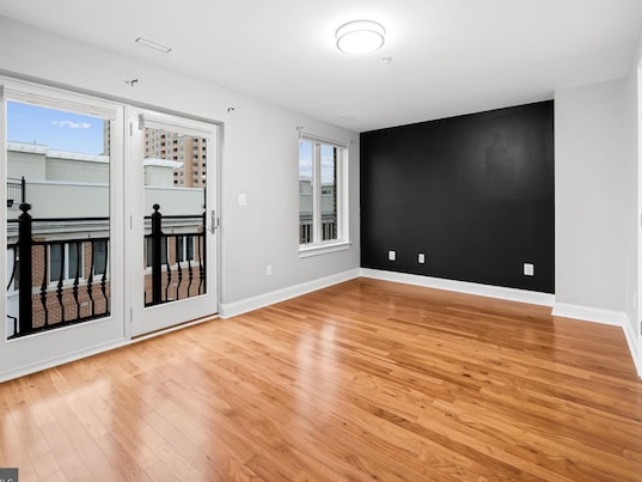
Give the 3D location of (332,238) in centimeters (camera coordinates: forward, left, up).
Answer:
(588, -19, 4)

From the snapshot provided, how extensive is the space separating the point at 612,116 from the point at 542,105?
2.89 ft

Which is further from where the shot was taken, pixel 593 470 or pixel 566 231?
pixel 566 231

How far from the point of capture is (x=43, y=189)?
102 inches

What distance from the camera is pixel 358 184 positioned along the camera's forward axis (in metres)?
6.10

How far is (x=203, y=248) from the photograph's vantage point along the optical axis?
3774 millimetres

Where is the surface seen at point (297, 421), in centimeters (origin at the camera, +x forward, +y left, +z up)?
(197, 13, -101)

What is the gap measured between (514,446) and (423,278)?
3768 mm

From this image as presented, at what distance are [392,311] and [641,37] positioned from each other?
3160 mm

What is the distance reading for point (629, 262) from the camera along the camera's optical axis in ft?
10.6

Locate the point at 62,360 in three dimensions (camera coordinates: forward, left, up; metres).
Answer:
(2.72, 2.00, -0.93)

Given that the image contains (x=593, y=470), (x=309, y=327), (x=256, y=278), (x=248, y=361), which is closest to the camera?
(x=593, y=470)

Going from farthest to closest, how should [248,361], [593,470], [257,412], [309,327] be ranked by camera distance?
[309,327]
[248,361]
[257,412]
[593,470]

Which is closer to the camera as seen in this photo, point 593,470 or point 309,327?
point 593,470

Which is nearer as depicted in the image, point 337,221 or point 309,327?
point 309,327

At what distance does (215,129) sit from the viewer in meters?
3.80

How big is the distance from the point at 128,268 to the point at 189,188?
3.24ft

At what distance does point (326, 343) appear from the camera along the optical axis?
124 inches

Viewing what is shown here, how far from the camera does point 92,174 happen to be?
2861 mm

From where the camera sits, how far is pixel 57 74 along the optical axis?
2.59 meters

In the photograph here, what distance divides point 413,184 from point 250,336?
350 centimetres

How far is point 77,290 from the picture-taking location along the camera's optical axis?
2919 millimetres

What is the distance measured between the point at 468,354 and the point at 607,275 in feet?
6.52
